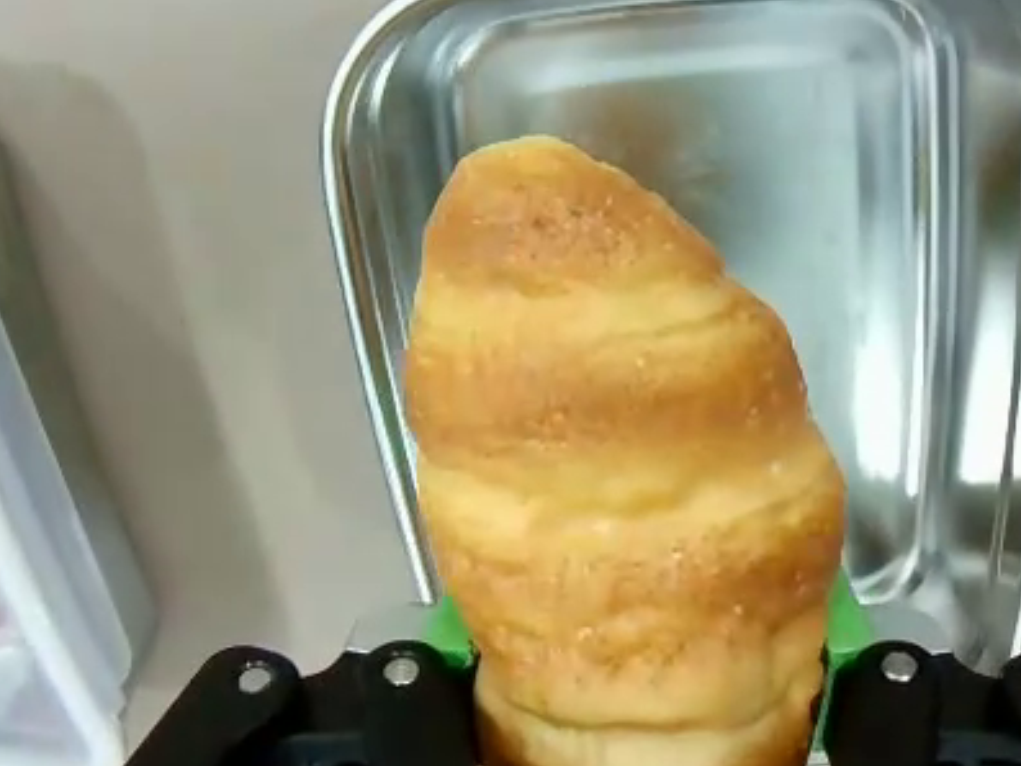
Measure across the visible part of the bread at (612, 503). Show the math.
True size ≈ 4.7 cm
Opposite edges: (432, 551), (828, 447)
Size in pixels = √((828 - 432)² + (551 - 447)²) = 409 px
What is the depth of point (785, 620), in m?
0.099
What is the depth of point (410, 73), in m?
0.173
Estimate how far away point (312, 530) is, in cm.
23.3
